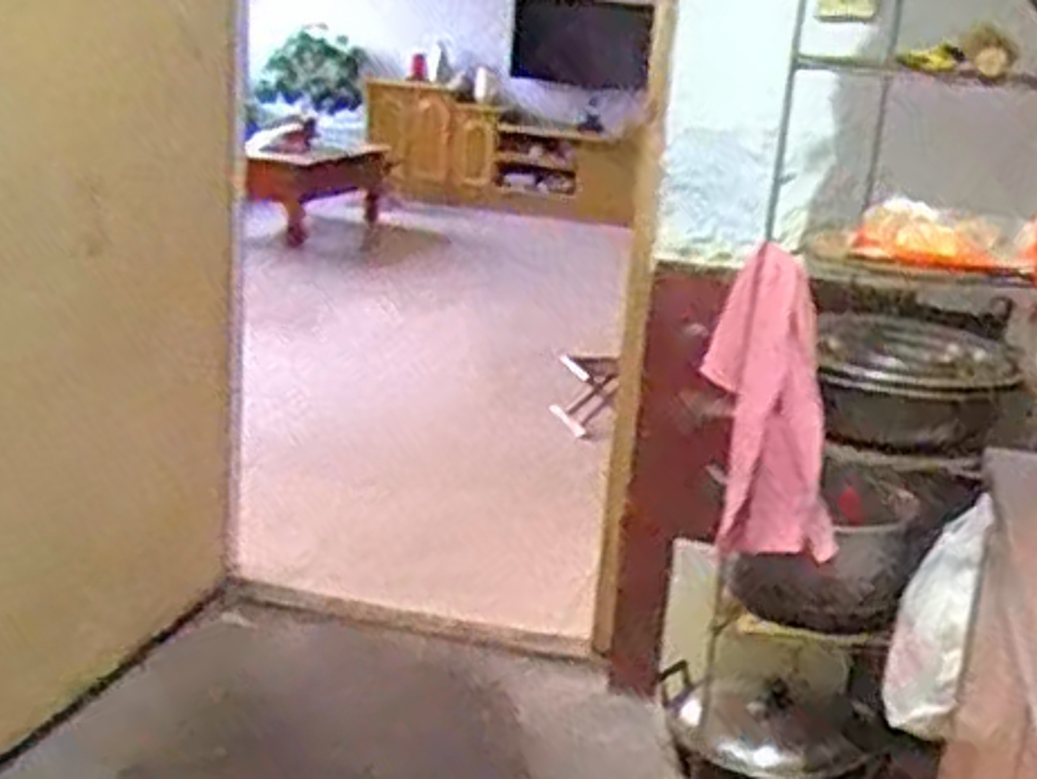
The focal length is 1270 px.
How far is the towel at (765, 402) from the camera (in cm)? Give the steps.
Opposite edges: (759, 246), (787, 552)
Real size ~ 40.9 cm
Apparent size = sqrt((787 - 759)**2 + (552 - 246)**2) = 307 px
Depth = focal length * real size / apparent size = 1270 * 40.9 / 307 = 169.2 cm
